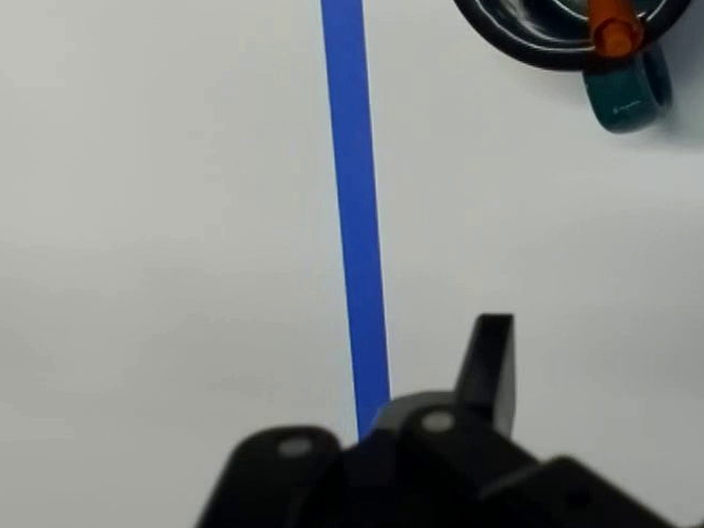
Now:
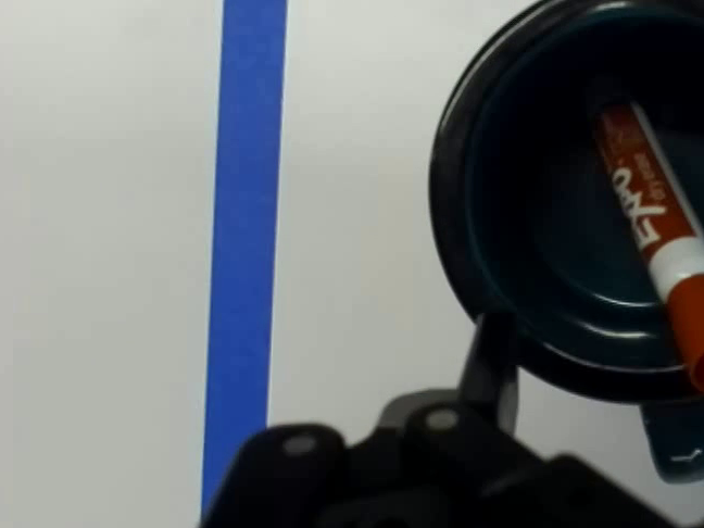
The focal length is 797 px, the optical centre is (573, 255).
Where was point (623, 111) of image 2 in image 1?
out of view
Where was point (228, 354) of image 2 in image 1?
[340, 78]
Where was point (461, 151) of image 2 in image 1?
out of view
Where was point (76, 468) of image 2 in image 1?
[256, 161]
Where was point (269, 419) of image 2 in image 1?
[372, 122]
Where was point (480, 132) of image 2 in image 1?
out of view
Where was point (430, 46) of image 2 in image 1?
out of view
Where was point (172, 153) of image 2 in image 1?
out of view
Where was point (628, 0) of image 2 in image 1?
out of view
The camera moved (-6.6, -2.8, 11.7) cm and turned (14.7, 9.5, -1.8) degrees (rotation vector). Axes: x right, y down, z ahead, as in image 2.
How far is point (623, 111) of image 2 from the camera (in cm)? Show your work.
Match in image 1: out of view, so can't triangulate
Depth ~ 23.6 cm
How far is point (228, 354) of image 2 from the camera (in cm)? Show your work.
Match in image 1: (340, 78)
Lens distortion: small
Corrected for the turn = (340, 78) rotated by (-14.7, -9.5, 1.8) degrees = (198, 272)
Disparity in y = 272 - 354 = -82 px
Pixels from centre = 272 - 255 = 17 px
Depth = (focal length * move down - pixels from centre * move ahead) / disparity = (797 * (-2.8) - 17 * 11.7) / (-82) = (-2231.6 - 198.9) / (-82) = -2430.5 / (-82) = 29.6 cm
